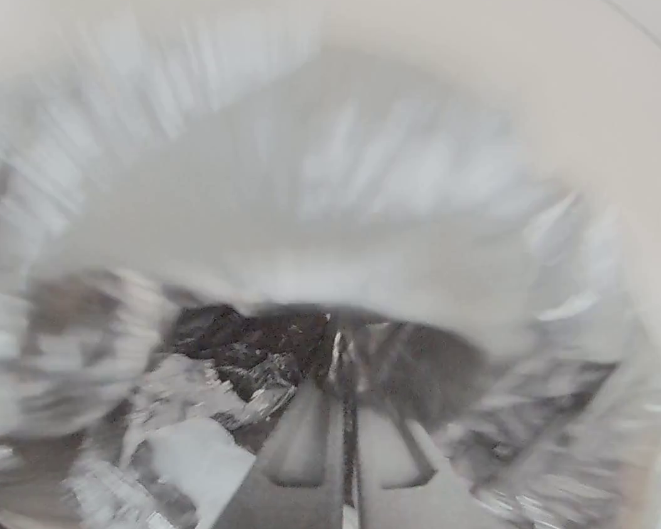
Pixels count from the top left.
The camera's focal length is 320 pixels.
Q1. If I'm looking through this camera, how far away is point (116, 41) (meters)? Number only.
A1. 0.257

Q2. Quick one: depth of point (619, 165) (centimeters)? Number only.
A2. 29.1

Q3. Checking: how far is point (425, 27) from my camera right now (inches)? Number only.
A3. 10.7

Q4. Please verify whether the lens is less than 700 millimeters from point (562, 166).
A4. yes

